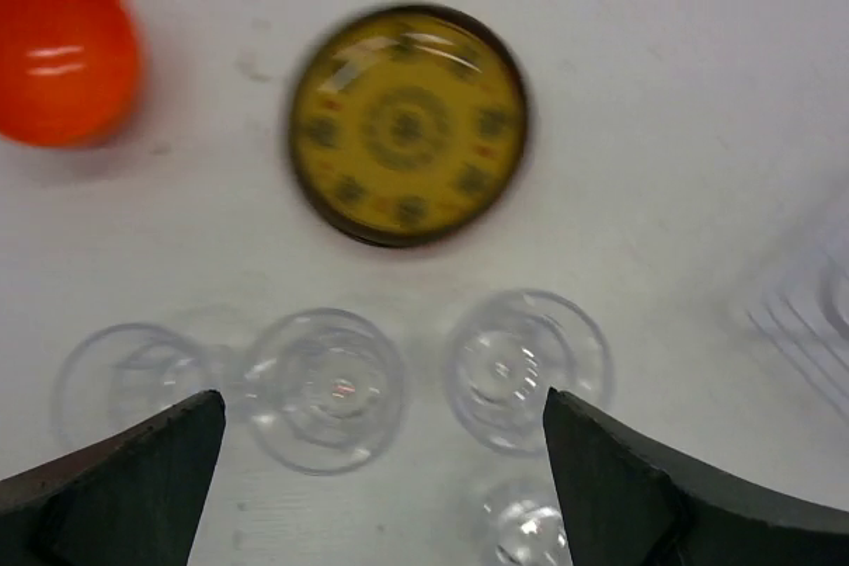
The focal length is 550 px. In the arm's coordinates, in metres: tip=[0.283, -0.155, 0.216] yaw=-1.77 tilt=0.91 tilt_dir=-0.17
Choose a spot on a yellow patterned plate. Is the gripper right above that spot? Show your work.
Yellow patterned plate: at (407, 136)
Where the gripper would land: (403, 399)
Gap right in the picture ≈ 0.003 m
Gap up in the picture ≈ 0.163 m
Picture right, in the arm's axes = (cos(yaw), sin(yaw)) = (cos(-1.77), sin(-1.77)) = (-0.198, -0.980)
Picture up, in the arm's axes = (-sin(yaw), cos(yaw)) = (0.980, -0.198)
Move = gap right * picture right + gap up * picture up = 0.003 * (-0.198, -0.980) + 0.163 * (0.980, -0.198) = (0.159, -0.035) m
New position = tip + move = (0.283, -0.155) + (0.159, -0.035) = (0.442, -0.190) m
Distance to move = sqrt(0.159^2 + (-0.035)^2) = 0.163 m
Lined up (within 0.02 m)? 0.163 >= 0.02, so no
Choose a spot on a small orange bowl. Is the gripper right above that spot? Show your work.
Small orange bowl: at (45, 69)
Where the gripper would land: (403, 399)
Gap right in the picture ≈ -0.229 m
Gap up in the picture ≈ 0.208 m
Picture right, in the arm's axes = (cos(yaw), sin(yaw)) = (cos(-1.77), sin(-1.77)) = (-0.198, -0.980)
Picture up, in the arm's axes = (-sin(yaw), cos(yaw)) = (0.980, -0.198)
Move = gap right * picture right + gap up * picture up = -0.229 * (-0.198, -0.980) + 0.208 * (0.980, -0.198) = (0.249, 0.183) m
New position = tip + move = (0.283, -0.155) + (0.249, 0.183) = (0.532, 0.028) m
Distance to move = sqrt(0.249^2 + 0.183^2) = 0.309 m
Lined up (within 0.02 m)? 0.309 >= 0.02, so no
